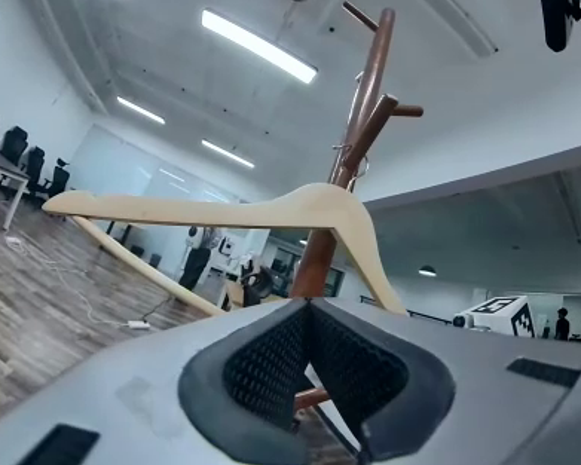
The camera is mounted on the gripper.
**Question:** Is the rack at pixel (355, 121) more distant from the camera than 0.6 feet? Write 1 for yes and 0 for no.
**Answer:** 1

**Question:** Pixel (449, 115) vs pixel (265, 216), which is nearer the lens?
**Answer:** Between pixel (449, 115) and pixel (265, 216), the one that comes first in depth is pixel (265, 216).

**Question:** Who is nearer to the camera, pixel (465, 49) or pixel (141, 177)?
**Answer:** Out of pixel (465, 49) and pixel (141, 177), closest to the camera is pixel (465, 49).

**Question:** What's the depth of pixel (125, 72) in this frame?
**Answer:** Seen from the camera, pixel (125, 72) lies at a depth of 12.4 feet.

